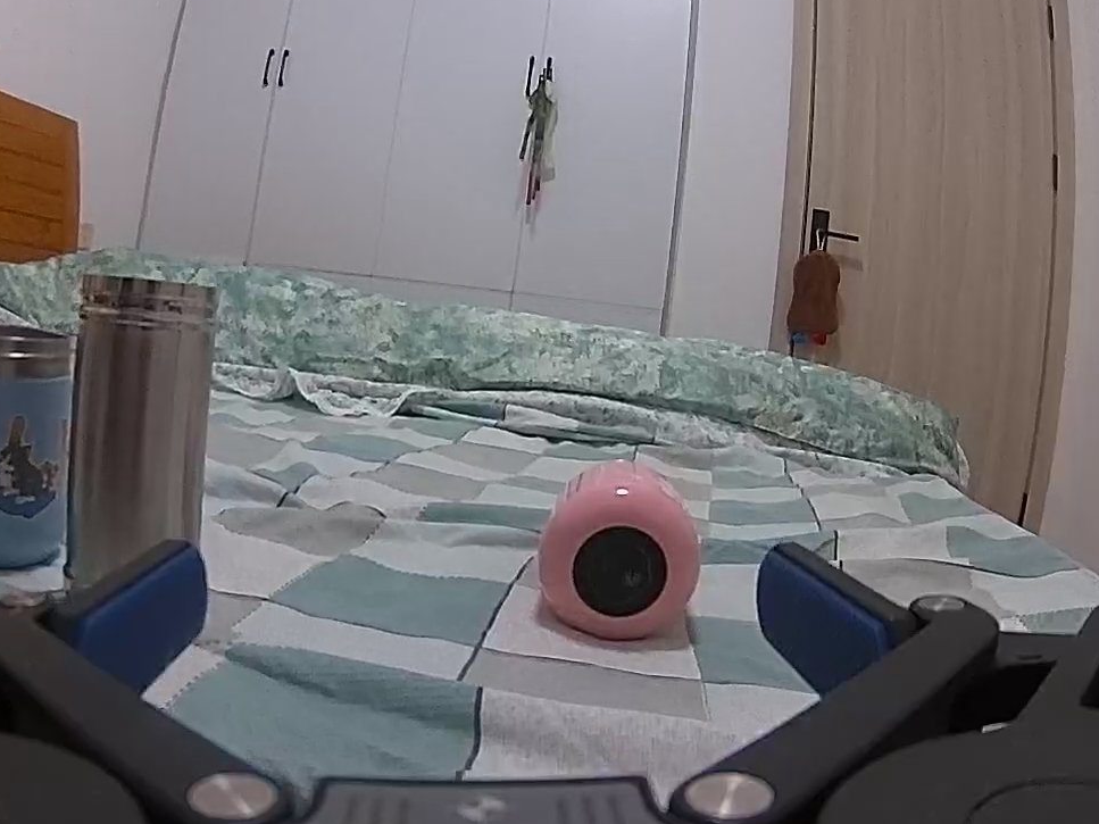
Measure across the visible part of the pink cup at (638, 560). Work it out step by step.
Real size ≈ 7.9 cm
Endpoints: (551, 520), (695, 587)
Apparent size = √((695 - 551)² + (587 - 520)²) = 159 px
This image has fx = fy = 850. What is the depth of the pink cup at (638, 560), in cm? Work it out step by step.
Distance = focal length · real size / apparent size = 850 · 7.9 / 159 = 42.2 cm
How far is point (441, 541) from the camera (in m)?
0.543
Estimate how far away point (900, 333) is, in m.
2.203
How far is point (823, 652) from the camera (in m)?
0.107
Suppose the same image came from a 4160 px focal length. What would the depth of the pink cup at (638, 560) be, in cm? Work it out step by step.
Distance = focal length · real size / apparent size = 4160 · 7.9 / 159 = 206.7 cm
